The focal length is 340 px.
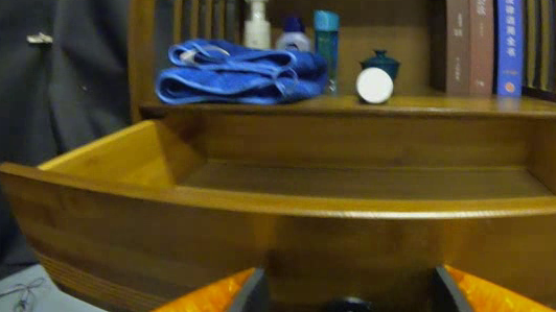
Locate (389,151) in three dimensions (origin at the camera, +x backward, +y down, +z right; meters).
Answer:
(-0.405, -0.005, 0.136)

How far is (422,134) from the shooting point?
0.39 metres

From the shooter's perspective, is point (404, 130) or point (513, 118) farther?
point (404, 130)

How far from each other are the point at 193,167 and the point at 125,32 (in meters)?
0.89

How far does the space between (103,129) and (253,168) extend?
969 millimetres

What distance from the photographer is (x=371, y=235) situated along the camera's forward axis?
135 millimetres

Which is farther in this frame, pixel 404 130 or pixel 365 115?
pixel 404 130

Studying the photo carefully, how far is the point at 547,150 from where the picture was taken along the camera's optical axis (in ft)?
1.03

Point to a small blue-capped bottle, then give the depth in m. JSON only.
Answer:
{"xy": [293, 32], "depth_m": 0.551}

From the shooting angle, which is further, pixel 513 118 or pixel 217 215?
pixel 513 118

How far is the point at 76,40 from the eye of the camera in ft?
3.42

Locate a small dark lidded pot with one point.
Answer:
(380,62)

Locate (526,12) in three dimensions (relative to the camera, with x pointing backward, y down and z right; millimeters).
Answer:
(-389, -265, 380)

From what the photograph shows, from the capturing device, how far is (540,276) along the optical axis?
0.12 metres

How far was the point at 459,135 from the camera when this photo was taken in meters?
0.37

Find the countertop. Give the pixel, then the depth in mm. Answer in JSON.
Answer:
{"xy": [407, 105], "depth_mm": 326}

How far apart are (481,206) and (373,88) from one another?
232 mm

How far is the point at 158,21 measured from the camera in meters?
0.99

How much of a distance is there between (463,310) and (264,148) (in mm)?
371

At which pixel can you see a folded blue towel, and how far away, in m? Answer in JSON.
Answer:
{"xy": [239, 72], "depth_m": 0.364}

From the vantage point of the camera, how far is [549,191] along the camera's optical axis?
0.30m
